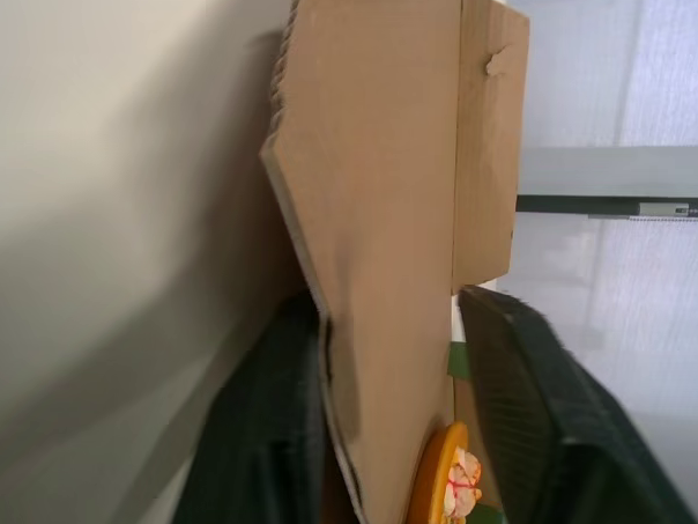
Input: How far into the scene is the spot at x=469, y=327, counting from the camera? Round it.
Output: 9 centimetres
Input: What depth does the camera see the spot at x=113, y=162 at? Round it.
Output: 7 centimetres
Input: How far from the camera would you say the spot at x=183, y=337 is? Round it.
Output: 8 centimetres
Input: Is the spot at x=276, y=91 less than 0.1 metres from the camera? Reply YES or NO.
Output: YES
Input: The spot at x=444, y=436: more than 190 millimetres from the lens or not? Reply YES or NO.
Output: YES
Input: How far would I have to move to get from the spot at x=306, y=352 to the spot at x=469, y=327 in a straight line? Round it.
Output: 4 centimetres
